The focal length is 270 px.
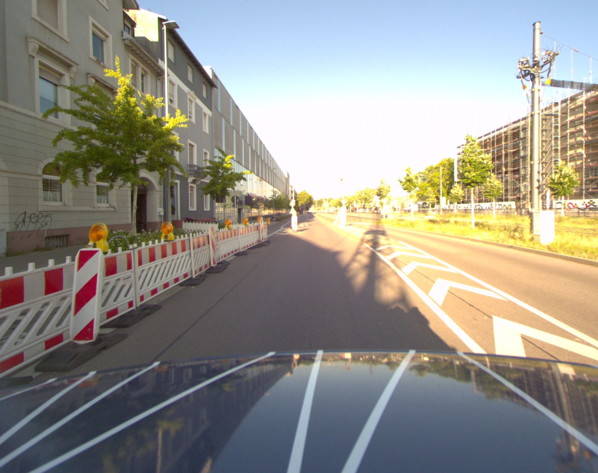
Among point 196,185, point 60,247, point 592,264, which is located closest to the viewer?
point 592,264

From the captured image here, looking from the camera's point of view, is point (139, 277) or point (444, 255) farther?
point (444, 255)

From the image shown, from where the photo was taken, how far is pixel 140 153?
33.3 ft

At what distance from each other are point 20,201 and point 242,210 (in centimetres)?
3339

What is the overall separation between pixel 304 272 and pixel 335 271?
887 mm

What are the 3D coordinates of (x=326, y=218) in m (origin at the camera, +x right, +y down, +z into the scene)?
(5.18, -3.36, 48.86)

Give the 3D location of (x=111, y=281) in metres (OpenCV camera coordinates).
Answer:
(-2.52, 0.59, 3.99)

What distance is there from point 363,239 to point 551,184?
2518 cm

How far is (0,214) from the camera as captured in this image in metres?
9.93

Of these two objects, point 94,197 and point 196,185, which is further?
point 196,185

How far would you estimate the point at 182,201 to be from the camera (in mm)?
22702

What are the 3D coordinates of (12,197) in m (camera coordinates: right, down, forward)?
(-9.88, -1.41, 10.26)

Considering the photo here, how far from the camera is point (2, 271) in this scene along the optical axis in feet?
27.8

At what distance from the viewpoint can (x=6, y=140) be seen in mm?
9925

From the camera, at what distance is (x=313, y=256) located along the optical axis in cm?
1024

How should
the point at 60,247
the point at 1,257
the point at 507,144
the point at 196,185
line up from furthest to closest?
the point at 507,144 → the point at 196,185 → the point at 60,247 → the point at 1,257

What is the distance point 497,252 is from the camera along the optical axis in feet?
29.9

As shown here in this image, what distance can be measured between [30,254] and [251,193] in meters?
37.9

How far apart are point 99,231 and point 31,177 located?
12.6 feet

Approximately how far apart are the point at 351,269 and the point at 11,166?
12139 mm

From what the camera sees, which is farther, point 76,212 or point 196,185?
point 196,185

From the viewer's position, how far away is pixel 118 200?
607 inches

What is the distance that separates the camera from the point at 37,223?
11.1 m
